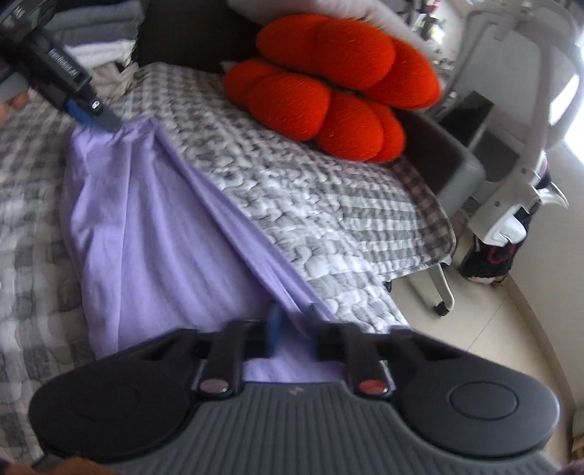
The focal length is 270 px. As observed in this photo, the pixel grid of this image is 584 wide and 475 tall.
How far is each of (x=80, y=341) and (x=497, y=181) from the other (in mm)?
809

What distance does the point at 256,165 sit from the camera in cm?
30.7

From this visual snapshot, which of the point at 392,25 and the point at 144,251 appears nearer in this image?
the point at 144,251

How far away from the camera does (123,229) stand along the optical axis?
13.4 centimetres

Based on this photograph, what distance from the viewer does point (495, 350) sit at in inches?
37.03

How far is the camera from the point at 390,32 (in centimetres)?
38.5

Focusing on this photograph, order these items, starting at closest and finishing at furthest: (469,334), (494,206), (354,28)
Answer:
1. (354,28)
2. (494,206)
3. (469,334)

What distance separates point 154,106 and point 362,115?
32.1cm

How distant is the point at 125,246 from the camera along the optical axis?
129 mm

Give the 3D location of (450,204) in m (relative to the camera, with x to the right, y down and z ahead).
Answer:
(0.350, -0.086, 0.530)

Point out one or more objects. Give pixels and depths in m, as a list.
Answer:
- white office chair (518,164): 0.493 m
- lavender garment (146,219): 0.152 m
- bedspread (329,190): 0.357 m
- orange-red lobed cushion (329,84): 0.412 m

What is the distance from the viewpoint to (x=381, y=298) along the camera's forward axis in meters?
0.229

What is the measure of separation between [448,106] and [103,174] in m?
0.859

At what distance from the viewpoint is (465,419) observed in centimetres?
3.8

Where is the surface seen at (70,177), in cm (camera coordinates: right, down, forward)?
(-17.4, -5.1, 15.3)

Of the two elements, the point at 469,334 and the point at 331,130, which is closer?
the point at 331,130

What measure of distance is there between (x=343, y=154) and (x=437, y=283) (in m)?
0.740

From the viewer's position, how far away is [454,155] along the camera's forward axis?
1.464 feet
